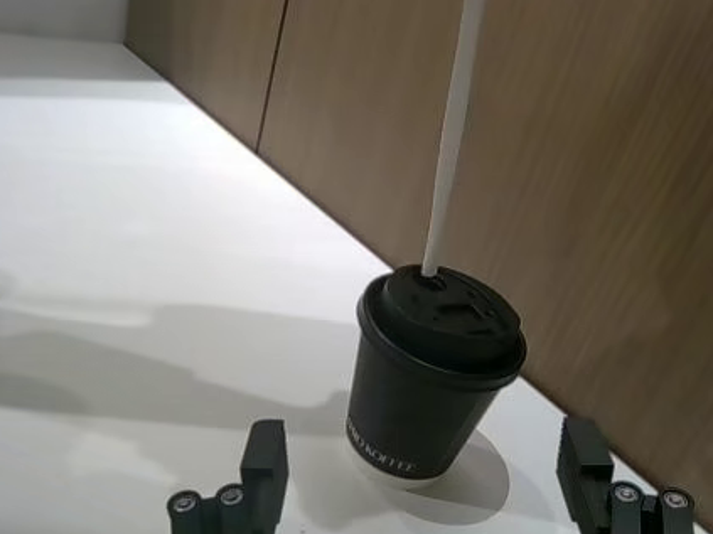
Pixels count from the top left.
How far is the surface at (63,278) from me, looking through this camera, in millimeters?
460 mm
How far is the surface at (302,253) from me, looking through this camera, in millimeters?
568 mm
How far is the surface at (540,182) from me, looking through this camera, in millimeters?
460 mm
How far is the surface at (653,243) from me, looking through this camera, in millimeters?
402 mm
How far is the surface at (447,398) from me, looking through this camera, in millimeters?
316 mm
